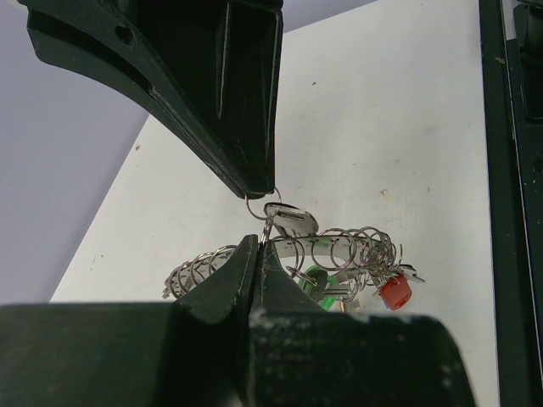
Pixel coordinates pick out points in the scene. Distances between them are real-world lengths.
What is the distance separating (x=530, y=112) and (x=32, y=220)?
780 millimetres

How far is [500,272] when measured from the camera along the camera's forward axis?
0.30m

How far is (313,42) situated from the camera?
0.63 meters

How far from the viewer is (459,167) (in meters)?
0.36

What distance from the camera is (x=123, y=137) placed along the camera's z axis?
2.579 feet

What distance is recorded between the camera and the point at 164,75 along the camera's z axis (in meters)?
0.13

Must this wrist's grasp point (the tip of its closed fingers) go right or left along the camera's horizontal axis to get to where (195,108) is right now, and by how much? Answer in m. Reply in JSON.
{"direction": "left", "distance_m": 0.025}

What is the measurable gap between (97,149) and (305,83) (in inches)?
18.74

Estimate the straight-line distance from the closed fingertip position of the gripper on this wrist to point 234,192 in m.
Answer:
0.03

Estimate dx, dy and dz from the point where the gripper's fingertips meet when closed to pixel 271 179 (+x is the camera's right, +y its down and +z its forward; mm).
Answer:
(6, -30, -1)

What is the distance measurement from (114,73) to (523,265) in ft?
1.13

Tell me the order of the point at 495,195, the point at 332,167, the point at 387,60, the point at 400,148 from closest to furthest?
the point at 495,195, the point at 400,148, the point at 332,167, the point at 387,60

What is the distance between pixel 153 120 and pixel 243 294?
802 mm

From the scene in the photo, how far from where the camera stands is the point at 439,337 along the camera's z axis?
3.2 cm

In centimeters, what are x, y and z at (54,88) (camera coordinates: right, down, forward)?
(-42.9, -23.7, 65.8)

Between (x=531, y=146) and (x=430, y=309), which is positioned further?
(x=531, y=146)

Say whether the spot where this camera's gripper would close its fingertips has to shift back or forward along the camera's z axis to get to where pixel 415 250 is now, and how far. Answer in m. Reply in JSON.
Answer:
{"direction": "forward", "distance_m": 0.192}

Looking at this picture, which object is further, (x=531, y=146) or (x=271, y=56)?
(x=531, y=146)

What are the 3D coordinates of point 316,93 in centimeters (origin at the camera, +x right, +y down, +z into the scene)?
(7.8, -18.8, 55.0)

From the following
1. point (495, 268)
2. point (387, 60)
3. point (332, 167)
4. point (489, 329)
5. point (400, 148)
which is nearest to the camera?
point (489, 329)

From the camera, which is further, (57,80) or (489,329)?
(57,80)

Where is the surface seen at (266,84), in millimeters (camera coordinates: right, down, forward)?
(-1, -54, 145)

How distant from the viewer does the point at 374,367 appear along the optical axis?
0.099ft

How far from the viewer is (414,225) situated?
1.166 ft

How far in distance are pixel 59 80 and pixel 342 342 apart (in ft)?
2.67

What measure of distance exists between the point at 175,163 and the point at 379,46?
1.374 ft

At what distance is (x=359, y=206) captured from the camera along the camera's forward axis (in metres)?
0.40
